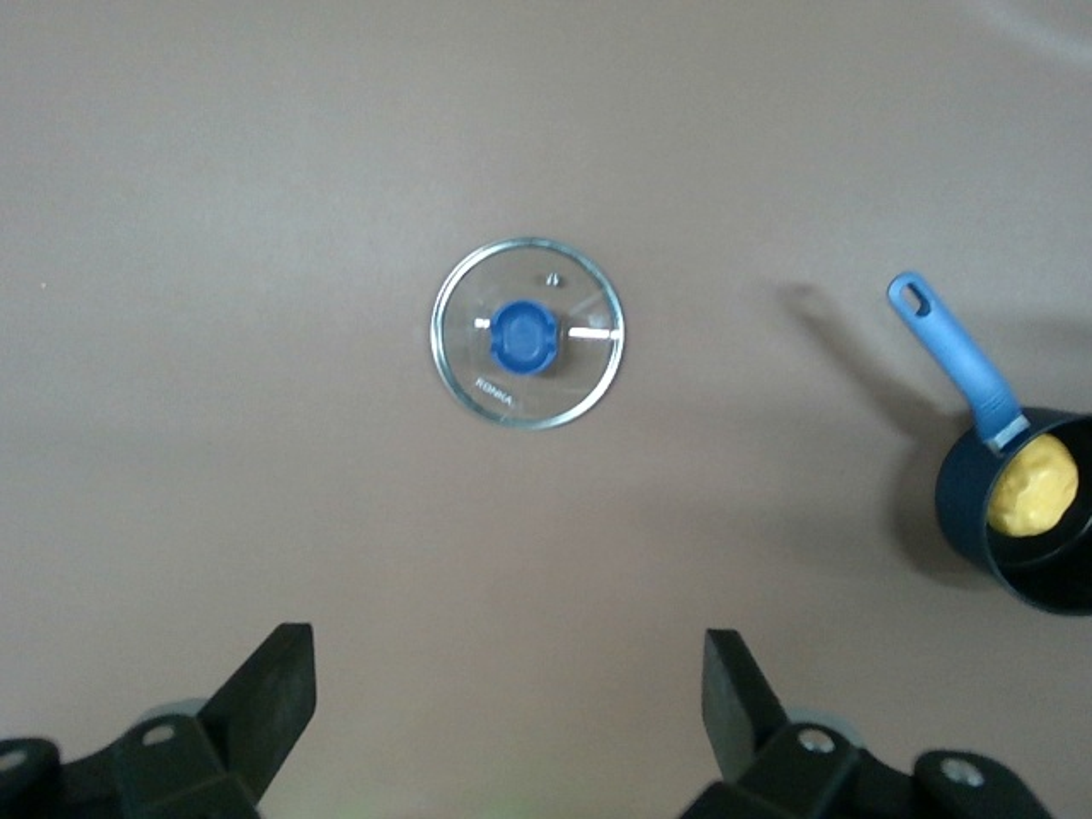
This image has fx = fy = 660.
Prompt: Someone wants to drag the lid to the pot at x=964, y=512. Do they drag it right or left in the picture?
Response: Right

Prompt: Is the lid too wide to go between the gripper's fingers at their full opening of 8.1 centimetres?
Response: Yes

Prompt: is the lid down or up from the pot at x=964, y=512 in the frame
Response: Up

